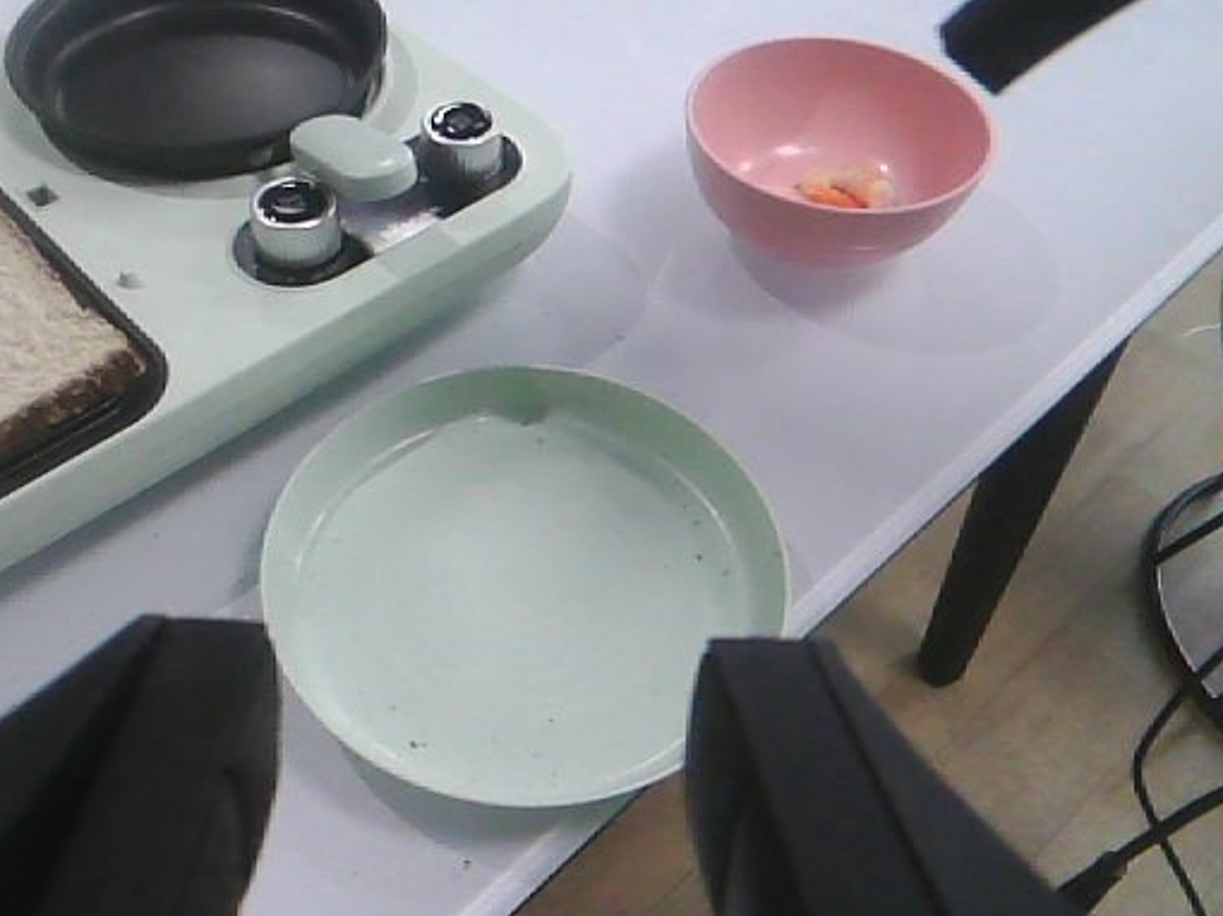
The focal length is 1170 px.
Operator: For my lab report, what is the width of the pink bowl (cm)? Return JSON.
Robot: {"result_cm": 13.2}
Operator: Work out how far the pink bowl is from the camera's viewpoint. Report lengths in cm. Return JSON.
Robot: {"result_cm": 57.7}
